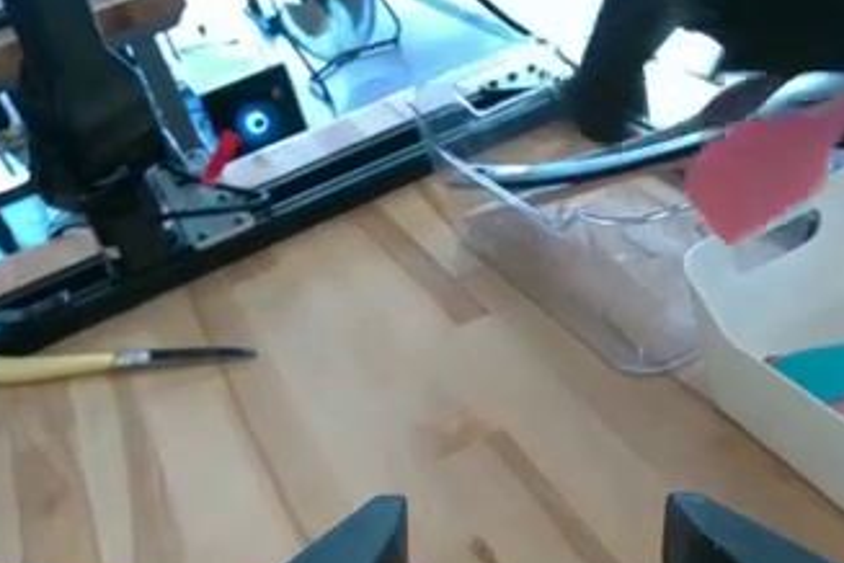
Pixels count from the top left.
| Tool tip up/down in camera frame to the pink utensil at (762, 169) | up |
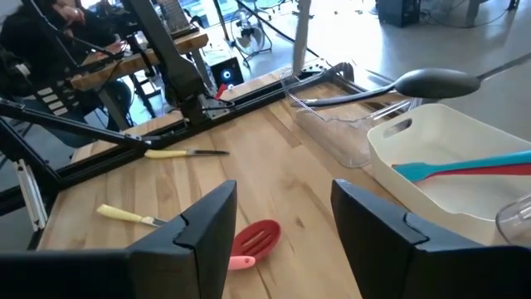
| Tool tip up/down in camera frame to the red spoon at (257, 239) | down |
